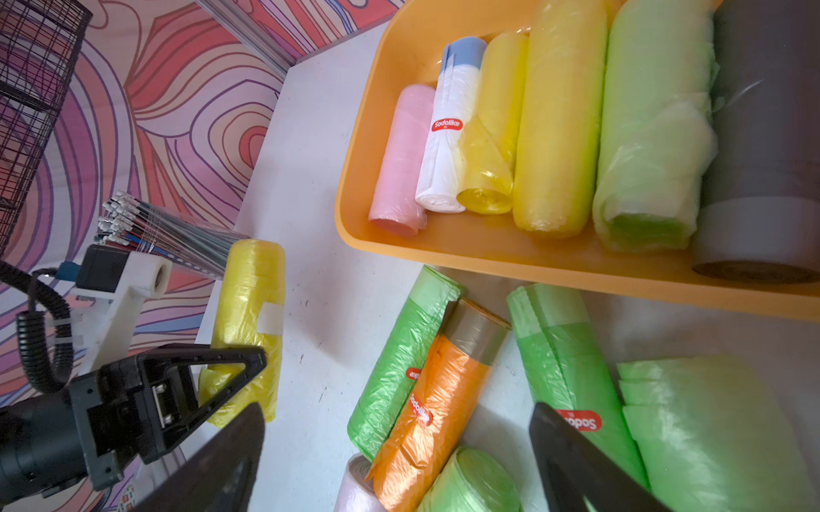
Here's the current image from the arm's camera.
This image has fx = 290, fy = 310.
To get the orange roll onto the shallow orange-yellow plastic storage box at pixel (474,242), is the required image direction down or up?
[A] up [B] down
Answer:
[A]
In this view, are the fingertips located to the left of the orange roll?
[A] No [B] Yes
Answer:
[B]
Which way, right or left, must a person slide the shallow orange-yellow plastic storage box at pixel (474,242) in this image to put it in line with the gripper?
[A] left [B] right
Answer:
[A]
